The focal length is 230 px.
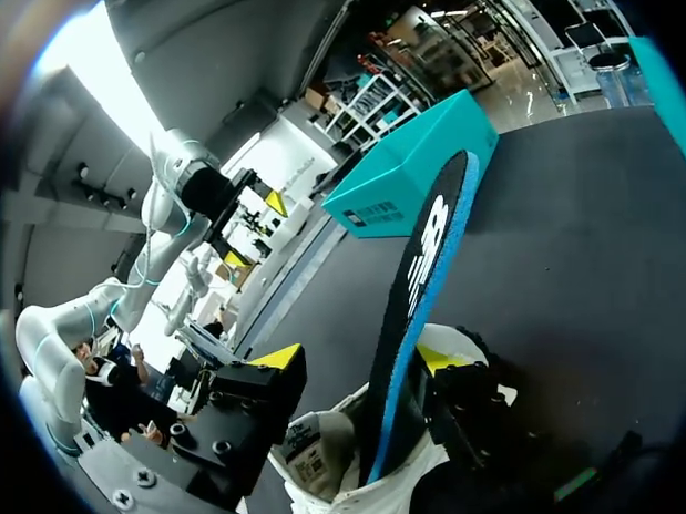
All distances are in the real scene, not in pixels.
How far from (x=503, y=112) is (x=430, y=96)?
1.042m

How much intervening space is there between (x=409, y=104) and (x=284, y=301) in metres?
3.126

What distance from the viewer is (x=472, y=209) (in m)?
0.332

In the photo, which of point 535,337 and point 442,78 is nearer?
point 535,337

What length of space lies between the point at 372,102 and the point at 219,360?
3.893 m

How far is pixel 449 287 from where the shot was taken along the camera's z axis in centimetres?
27.7

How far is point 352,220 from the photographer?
0.565 meters

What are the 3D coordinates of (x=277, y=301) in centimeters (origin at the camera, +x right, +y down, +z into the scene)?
(-33.1, 22.4, 112.9)

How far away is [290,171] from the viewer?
4485mm

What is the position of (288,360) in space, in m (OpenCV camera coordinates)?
(-0.025, 0.046, 0.096)

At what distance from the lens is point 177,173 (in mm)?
307

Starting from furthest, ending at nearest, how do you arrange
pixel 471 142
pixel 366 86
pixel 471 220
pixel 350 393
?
pixel 366 86 > pixel 471 142 > pixel 471 220 > pixel 350 393

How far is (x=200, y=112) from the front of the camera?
289.8 centimetres

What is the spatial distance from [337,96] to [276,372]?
13.710 ft

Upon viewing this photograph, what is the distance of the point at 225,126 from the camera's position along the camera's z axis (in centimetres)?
385.7

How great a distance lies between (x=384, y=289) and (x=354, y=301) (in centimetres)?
8.0

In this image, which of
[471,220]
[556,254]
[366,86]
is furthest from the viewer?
[366,86]

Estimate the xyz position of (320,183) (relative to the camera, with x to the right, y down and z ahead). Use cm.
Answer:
(-44.0, -142.6, 435.3)

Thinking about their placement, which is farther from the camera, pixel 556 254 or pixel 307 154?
pixel 307 154

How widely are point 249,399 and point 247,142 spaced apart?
199.10 inches

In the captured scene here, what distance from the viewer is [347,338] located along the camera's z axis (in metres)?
0.383

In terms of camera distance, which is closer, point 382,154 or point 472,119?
point 472,119

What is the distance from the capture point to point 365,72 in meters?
2.480
